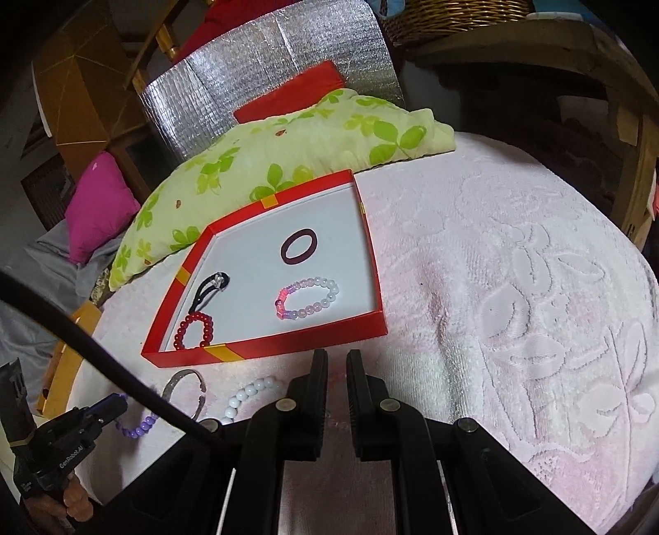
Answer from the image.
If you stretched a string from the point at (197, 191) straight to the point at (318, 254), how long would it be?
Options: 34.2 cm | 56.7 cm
34.2 cm
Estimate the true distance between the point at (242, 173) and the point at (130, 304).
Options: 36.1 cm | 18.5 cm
36.1 cm
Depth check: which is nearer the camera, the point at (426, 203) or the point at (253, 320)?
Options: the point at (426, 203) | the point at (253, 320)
the point at (253, 320)
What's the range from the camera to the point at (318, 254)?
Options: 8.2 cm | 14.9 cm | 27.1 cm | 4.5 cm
27.1 cm
